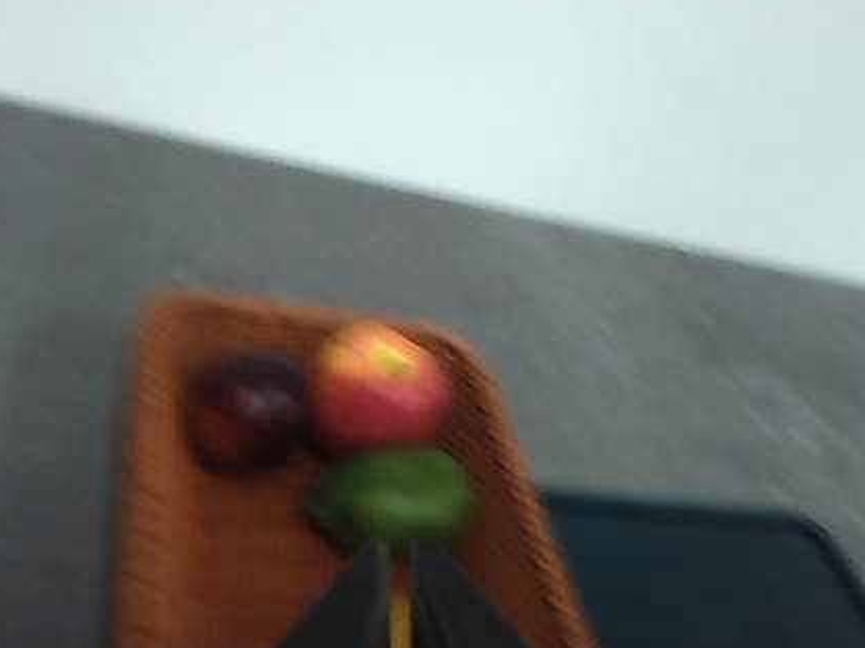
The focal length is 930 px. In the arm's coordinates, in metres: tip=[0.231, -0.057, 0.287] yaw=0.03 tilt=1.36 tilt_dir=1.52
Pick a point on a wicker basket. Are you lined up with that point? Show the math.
Wicker basket: pixel (223, 562)
Going straight down, the gripper lands: below the picture
Gap right in the picture ≈ -0.007 m
Gap up in the picture ≈ 0.219 m
Picture right, in the arm's axes = (cos(yaw), sin(yaw)) = (cos(0.03), sin(0.03)) = (1.000, 0.030)
Picture up, in the arm's axes = (-sin(yaw), cos(yaw)) = (-0.030, 1.000)
Move = gap right × picture right + gap up × picture up = -0.007 × (1.000, 0.030) + 0.219 × (-0.030, 1.000) = (-0.014, 0.219) m
Goal = tip + move = (0.231, -0.057) + (-0.014, 0.219) = (0.217, 0.162) m
Length of the move = √((-0.014)² + 0.219²) = 0.219 m
Lined up (within 0.02 m)? 0.219 ≥ 0.02, so no
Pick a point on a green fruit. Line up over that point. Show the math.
Green fruit: pixel (393, 496)
Going straight down, the gripper lands: below the picture
Gap right in the picture ≈ 0.060 m
Gap up in the picture ≈ 0.238 m
Picture right, in the arm's axes = (cos(yaw), sin(yaw)) = (cos(0.03), sin(0.03)) = (1.000, 0.030)
Picture up, in the arm's axes = (-sin(yaw), cos(yaw)) = (-0.030, 1.000)
Move = gap right × picture right + gap up × picture up = 0.060 × (1.000, 0.030) + 0.238 × (-0.030, 1.000) = (0.053, 0.240) m
Goal = tip + move = (0.231, -0.057) + (0.053, 0.240) = (0.284, 0.183) m
Length of the move = √(0.053² + 0.240²) = 0.246 m
Lined up already (within 0.02 m)? 0.246 ≥ 0.02, so no
